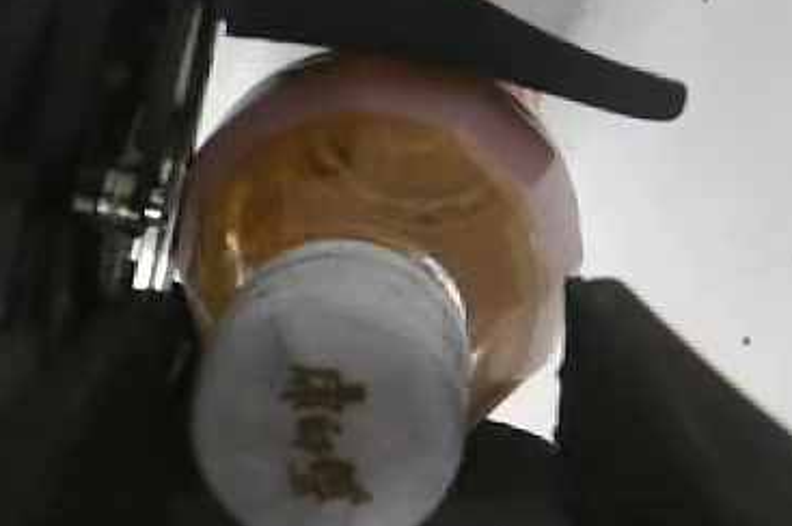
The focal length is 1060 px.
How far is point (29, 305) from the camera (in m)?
0.13
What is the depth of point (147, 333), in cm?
10.6
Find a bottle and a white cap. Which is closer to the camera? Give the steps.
Bottle: pixel (380, 218), depth ≈ 14.0 cm
White cap: pixel (333, 380), depth ≈ 10.7 cm
Depths: 10.7 < 14.0
Closer: white cap
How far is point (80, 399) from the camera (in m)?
0.09
